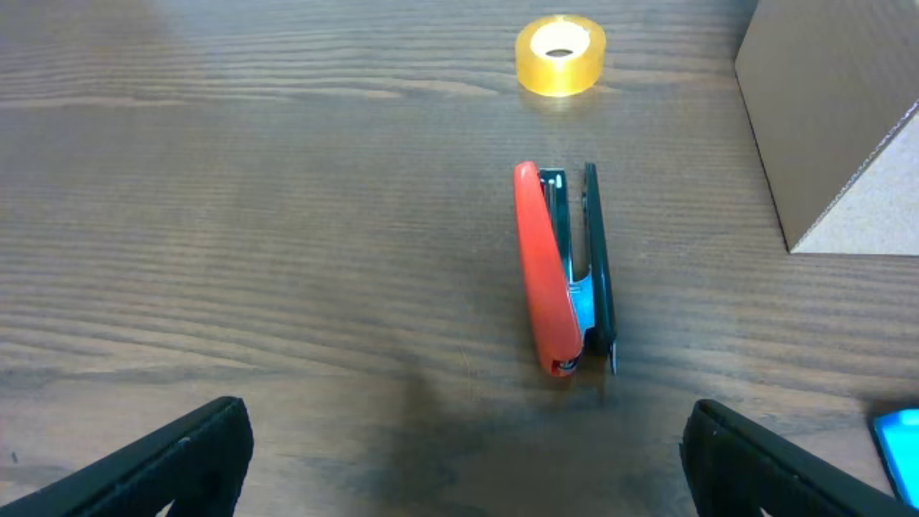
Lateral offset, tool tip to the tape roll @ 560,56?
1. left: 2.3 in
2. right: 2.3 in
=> 2. right: 2.3 in
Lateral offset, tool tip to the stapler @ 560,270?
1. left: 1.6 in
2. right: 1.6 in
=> 2. right: 1.6 in
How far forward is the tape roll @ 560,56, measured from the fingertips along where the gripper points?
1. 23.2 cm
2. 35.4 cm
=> 1. 23.2 cm
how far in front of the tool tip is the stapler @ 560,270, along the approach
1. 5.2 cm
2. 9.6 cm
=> 2. 9.6 cm
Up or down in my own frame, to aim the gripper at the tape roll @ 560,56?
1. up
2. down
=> 1. up
